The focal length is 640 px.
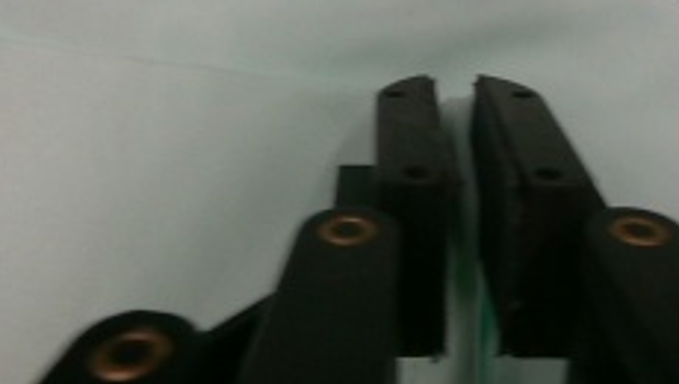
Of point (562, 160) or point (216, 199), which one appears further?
point (216, 199)

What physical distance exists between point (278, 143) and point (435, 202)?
0.154ft

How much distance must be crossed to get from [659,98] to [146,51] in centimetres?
9.8

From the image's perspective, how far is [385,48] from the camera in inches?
4.73

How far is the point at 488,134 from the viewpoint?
0.09 metres

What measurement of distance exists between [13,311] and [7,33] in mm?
55

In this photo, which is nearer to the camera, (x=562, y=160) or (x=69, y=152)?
(x=562, y=160)

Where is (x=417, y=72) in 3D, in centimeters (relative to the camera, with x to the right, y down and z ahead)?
(1.5, -2.3, 11.9)

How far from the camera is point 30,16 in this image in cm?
13.3

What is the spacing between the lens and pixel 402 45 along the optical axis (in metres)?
0.12

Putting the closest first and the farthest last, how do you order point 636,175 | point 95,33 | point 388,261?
1. point 388,261
2. point 636,175
3. point 95,33

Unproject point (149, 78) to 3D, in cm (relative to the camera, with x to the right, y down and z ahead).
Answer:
(-3.6, -2.2, 12.6)

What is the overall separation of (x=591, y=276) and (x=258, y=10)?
0.277 ft

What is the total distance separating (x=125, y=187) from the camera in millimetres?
122

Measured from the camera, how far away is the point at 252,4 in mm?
126

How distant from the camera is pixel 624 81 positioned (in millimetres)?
112

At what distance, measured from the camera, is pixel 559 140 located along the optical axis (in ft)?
0.27

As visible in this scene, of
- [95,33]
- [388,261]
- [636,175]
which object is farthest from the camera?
[95,33]

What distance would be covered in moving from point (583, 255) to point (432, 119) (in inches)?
1.17

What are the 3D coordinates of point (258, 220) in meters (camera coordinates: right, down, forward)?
(-0.014, 0.005, 0.117)

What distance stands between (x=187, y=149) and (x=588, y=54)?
3.03 inches

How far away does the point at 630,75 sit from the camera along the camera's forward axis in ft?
0.37
